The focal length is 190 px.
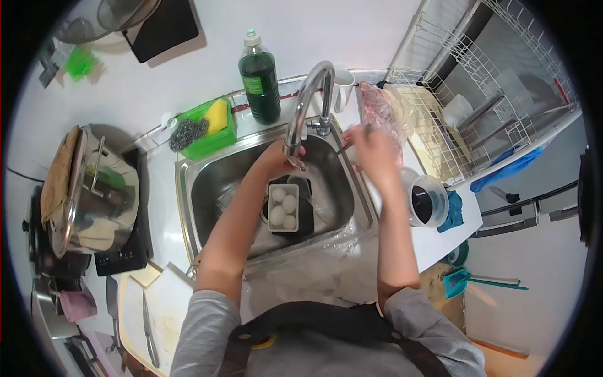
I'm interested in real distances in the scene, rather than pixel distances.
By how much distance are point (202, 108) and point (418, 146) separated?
0.611 m

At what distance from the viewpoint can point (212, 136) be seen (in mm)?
401

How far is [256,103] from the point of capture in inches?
16.25

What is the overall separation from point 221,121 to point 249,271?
0.350 m

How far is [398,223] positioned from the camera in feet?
0.838

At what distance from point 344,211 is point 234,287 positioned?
0.433m

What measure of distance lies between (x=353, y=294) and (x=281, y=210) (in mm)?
307

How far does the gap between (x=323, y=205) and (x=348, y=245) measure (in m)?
0.213

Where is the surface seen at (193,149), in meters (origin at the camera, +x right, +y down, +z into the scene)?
(-0.261, -0.125, 0.414)

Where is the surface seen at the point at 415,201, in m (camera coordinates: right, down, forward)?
(0.326, 0.006, 0.470)

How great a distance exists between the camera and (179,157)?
46.6 centimetres

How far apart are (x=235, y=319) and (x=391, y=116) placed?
55.5 cm

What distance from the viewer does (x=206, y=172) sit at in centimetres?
50.9

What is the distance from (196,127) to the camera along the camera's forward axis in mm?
372

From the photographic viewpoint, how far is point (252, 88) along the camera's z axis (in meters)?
0.341

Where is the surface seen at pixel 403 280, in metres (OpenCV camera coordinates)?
(0.176, 0.138, 0.271)

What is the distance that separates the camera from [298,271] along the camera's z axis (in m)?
0.409

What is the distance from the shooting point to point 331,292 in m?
0.400
